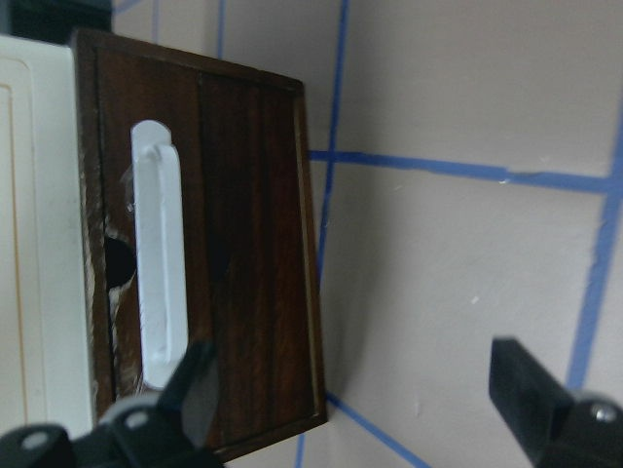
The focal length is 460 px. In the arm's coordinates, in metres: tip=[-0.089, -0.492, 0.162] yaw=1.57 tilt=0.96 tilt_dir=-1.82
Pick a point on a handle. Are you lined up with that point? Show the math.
Handle: pixel (159, 224)
Where the gripper would land if lowered straight down: (596, 296)
Gap right in the picture ≈ -0.222 m
Gap up in the picture ≈ 0.045 m
Picture right, in the arm's axes = (cos(yaw), sin(yaw)) = (cos(1.57), sin(1.57)) = (0.001, 1.000)
Picture up, in the arm's axes = (-sin(yaw), cos(yaw)) = (-1.000, 0.001)
Move = gap right × picture right + gap up × picture up = -0.222 × (0.001, 1.000) + 0.045 × (-1.000, 0.001) = (-0.045, -0.222) m
Goal = tip + move = (-0.089, -0.492) + (-0.045, -0.222) = (-0.134, -0.714) m
Distance to move = √((-0.045)² + (-0.222)²) = 0.227 m
Lined up (within 0.02 m)? 0.227 ≥ 0.02, so no
